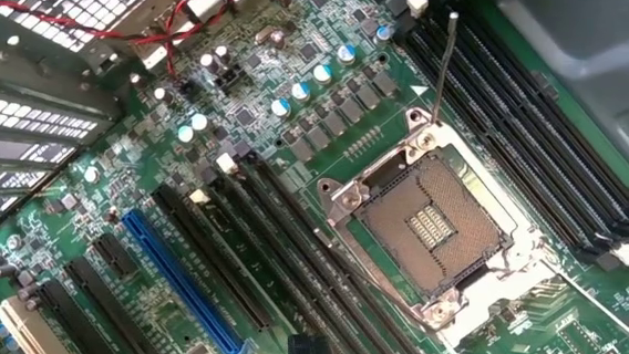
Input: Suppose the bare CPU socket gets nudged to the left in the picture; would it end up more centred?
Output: yes
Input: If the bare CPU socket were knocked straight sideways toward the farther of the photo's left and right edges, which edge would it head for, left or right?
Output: left
